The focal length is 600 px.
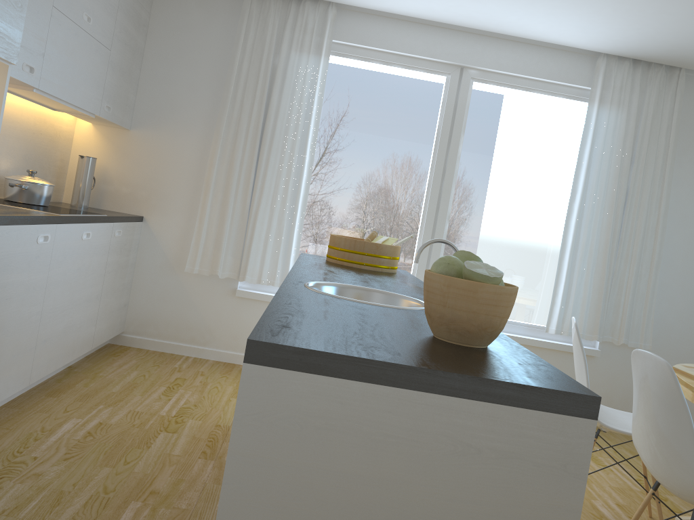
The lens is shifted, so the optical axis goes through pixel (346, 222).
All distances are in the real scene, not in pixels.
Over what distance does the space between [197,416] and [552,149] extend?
10.4ft

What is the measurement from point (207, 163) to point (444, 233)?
5.99ft

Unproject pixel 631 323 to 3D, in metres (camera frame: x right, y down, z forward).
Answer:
(2.10, 0.75, 4.42)

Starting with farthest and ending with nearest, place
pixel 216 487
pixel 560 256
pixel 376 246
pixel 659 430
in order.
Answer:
1. pixel 560 256
2. pixel 376 246
3. pixel 216 487
4. pixel 659 430

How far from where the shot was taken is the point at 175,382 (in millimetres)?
3711

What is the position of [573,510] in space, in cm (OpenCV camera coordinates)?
(38, 48, 101)

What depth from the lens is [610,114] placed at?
441cm

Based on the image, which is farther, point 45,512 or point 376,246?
point 376,246

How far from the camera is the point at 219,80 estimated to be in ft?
14.3

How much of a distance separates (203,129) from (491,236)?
2.28 meters

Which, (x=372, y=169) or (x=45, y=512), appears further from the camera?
(x=372, y=169)

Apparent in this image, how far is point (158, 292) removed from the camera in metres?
4.37

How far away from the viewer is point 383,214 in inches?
178

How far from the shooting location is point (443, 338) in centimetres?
128

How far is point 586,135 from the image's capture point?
14.6 feet

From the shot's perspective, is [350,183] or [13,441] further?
[350,183]

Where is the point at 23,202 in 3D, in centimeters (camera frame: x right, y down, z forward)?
(-182, -11, 338)

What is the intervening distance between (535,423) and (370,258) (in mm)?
1977

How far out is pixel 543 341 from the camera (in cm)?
443

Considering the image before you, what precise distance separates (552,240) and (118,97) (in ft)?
10.8

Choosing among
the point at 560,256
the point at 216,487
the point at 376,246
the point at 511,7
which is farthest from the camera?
the point at 560,256

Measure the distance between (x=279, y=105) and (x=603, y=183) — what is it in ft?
7.97

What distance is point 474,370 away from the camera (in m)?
1.05
